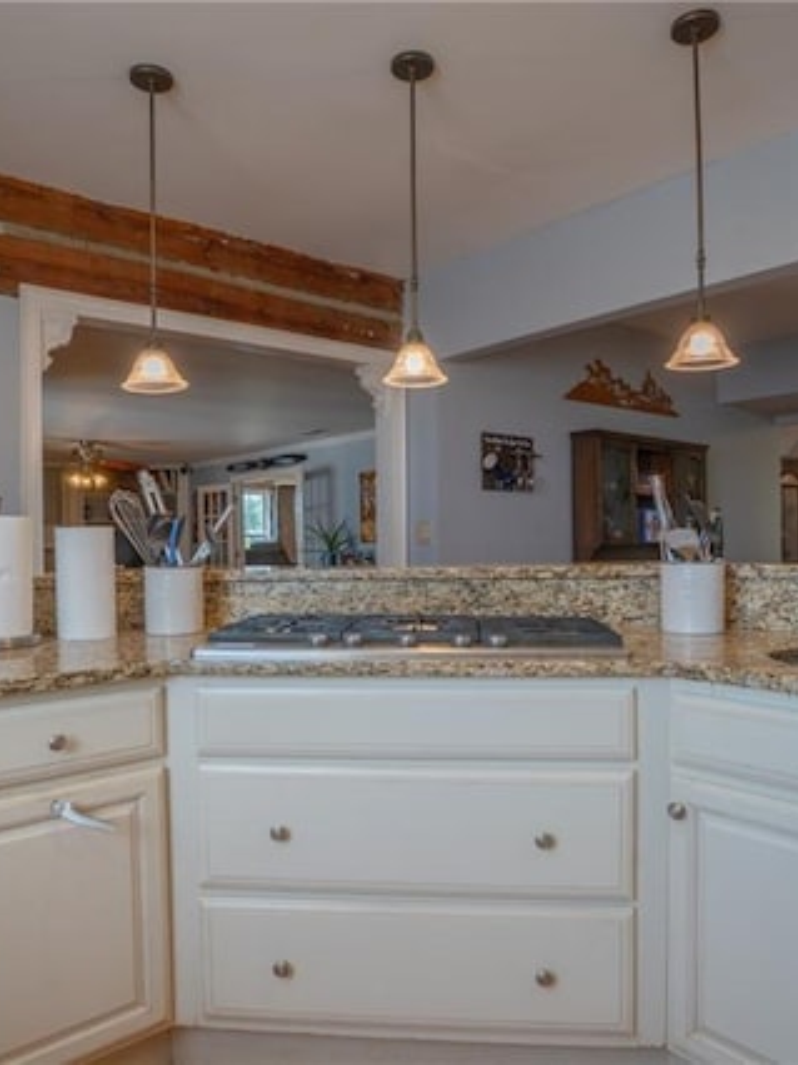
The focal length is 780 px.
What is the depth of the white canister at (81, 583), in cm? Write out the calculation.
Opposite edges: (84, 525), (86, 642)
Actual size ≈ 28.8 cm
Apparent size = √((86 - 84)² + (642 - 525)²) = 117 px
Depth = focal length · actual size / apparent size = 780 · 28.8 / 117 = 192.0 cm
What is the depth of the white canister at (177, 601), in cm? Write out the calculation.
Opposite edges: (173, 566), (173, 636)
Actual size ≈ 18.2 cm
Apparent size = 636 - 566 = 70 px
Depth = focal length · actual size / apparent size = 780 · 18.2 / 70 = 202.8 cm
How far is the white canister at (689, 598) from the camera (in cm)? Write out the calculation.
Opposite edges: (693, 562), (693, 636)
Actual size ≈ 18.2 cm
Apparent size = 636 - 562 = 74 px
Depth = focal length · actual size / apparent size = 780 · 18.2 / 74 = 191.8 cm
